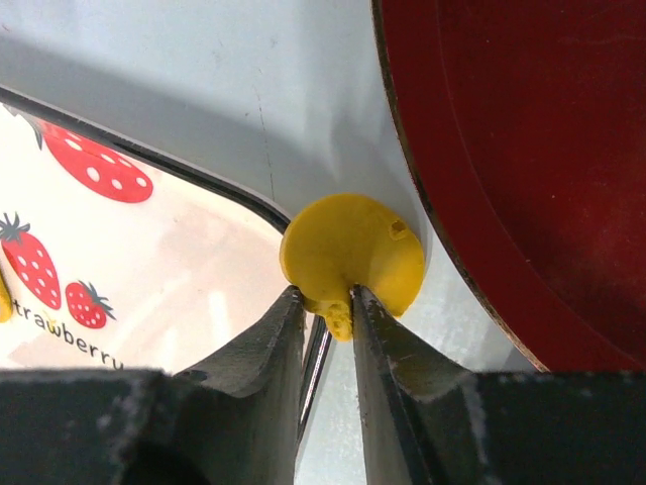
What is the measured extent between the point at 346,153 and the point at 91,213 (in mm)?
145

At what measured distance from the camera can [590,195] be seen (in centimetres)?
12.1

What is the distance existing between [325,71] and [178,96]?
0.065 meters

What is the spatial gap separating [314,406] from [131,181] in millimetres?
138

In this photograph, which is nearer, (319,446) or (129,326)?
(319,446)

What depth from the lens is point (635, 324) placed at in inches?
5.12

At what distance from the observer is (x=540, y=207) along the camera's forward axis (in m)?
0.127

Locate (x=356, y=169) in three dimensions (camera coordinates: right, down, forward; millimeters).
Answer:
(12, -26, 152)

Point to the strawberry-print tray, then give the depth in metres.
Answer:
(181,175), 0.165 metres

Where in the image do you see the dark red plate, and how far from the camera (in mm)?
[605,152], 115 mm

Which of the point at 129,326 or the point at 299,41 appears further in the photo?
the point at 129,326

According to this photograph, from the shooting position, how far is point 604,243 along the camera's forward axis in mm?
124

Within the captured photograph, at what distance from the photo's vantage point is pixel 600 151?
0.115 metres

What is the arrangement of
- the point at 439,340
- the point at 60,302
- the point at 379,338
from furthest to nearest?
the point at 60,302, the point at 439,340, the point at 379,338

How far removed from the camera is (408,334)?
98 mm

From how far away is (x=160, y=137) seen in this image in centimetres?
18.4

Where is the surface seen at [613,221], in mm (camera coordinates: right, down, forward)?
(82, -6, 121)

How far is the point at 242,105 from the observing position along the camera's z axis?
161 millimetres

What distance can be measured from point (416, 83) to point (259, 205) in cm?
7.0
